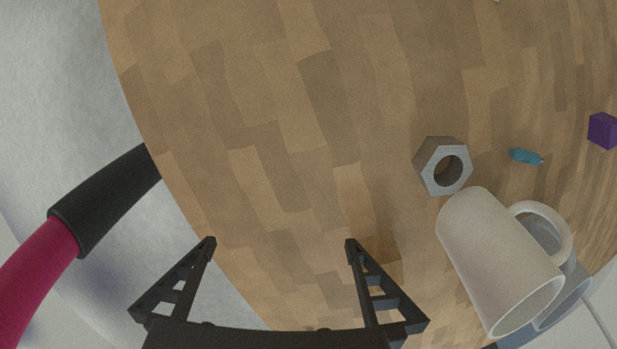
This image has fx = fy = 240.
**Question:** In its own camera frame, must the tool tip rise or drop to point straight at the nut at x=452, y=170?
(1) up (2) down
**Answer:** (1) up

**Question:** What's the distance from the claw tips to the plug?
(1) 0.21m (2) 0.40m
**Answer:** (1) 0.21m

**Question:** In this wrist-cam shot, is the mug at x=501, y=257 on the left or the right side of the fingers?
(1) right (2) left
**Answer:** (1) right

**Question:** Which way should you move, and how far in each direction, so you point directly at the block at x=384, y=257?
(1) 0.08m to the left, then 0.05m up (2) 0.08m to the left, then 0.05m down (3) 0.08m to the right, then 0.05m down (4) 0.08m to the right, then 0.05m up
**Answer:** (3) 0.08m to the right, then 0.05m down

